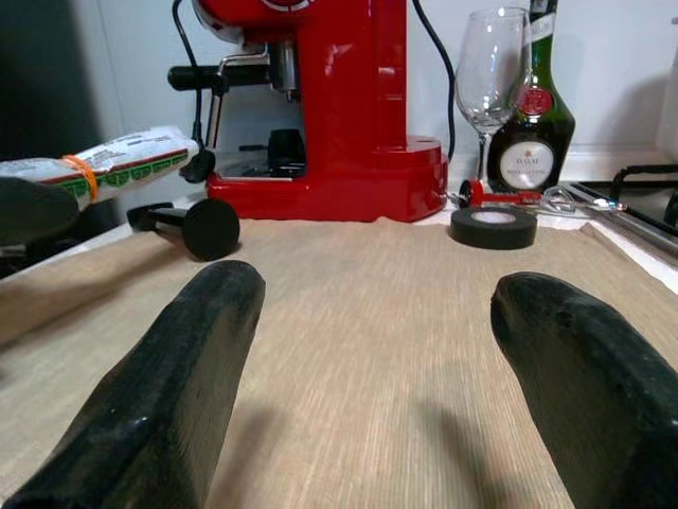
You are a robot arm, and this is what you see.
Input: Work out how much farther the green bottle @ (531, 100) lies from the camera than pixel (587, 411) does. Report lengths in inches. Use a full sentence.
Output: Measured from the camera, the green bottle @ (531, 100) sits behind pixel (587, 411) by 16.1 in.
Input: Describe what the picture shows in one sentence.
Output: Two dark gripper fingers reach over a tan-covered surface, with a red espresso machine, a wine glass, a green bottle and a roll of black tape behind them.
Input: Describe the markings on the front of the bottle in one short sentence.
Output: It has a round pale label with dark lettering and a red round seal above it.
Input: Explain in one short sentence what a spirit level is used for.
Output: A spirit level is used to check whether a surface is perfectly horizontal or vertical.
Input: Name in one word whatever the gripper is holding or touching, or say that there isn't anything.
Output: Nothing
